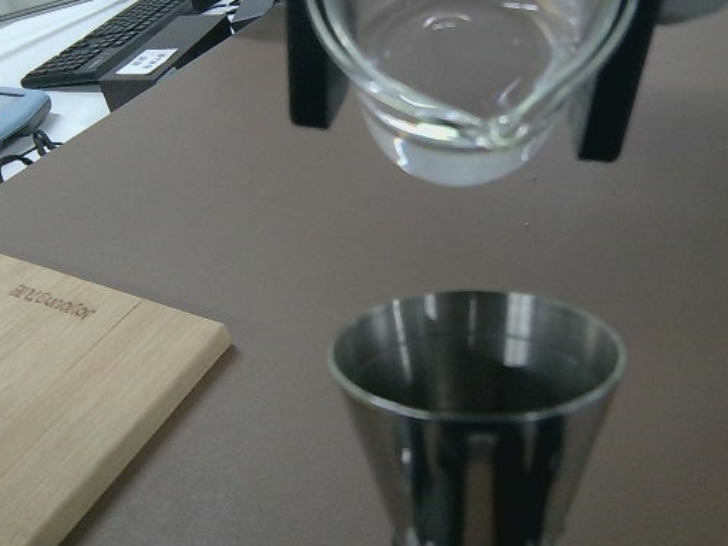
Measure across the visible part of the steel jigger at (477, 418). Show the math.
Real size ≈ 3.9 cm
Endpoints: (351, 418), (605, 418)
Size in pixels = 605 - 351 = 254 px
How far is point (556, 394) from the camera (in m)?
0.114
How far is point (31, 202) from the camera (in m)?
0.542
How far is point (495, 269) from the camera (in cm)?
43.0
